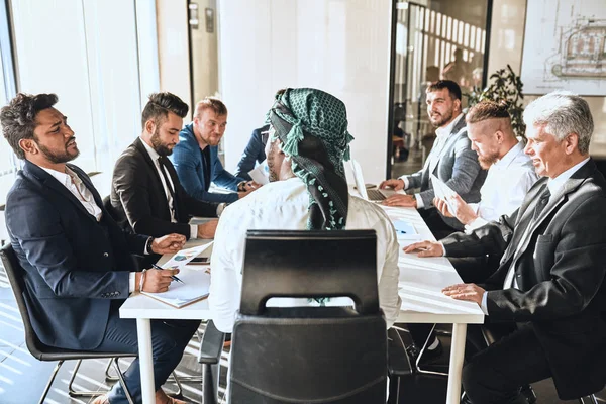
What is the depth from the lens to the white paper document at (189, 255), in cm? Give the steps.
Edge pixels: (160, 266), (212, 242)
True size parallel to the image plane ≈ 24.4 cm
Apparent size = √((212 − 160)² + (266 − 242)²) = 57 px
Focal length ≈ 550 px
Distance = focal length × true size ÷ apparent size = 550 × 24.4 ÷ 57 = 235.4 cm
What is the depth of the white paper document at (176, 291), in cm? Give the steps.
Edge pixels: (152, 298), (209, 274)
True size parallel to the image plane ≈ 23.9 cm
Apparent size = √((209 − 152)² + (298 − 274)²) = 62 px
Distance = focal length × true size ÷ apparent size = 550 × 23.9 ÷ 62 = 212.0 cm
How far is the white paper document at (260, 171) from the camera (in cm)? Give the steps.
Edge pixels: (263, 160), (263, 184)
True size parallel to the image plane ≈ 16.4 cm
Apparent size = 184 − 160 = 24 px
Distance = focal length × true size ÷ apparent size = 550 × 16.4 ÷ 24 = 375.8 cm
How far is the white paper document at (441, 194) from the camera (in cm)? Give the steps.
Edge pixels: (431, 174), (453, 216)
True size parallel to the image plane ≈ 25.3 cm
Apparent size = √((453 − 431)² + (216 − 174)²) = 47 px
Distance = focal length × true size ÷ apparent size = 550 × 25.3 ÷ 47 = 296.1 cm
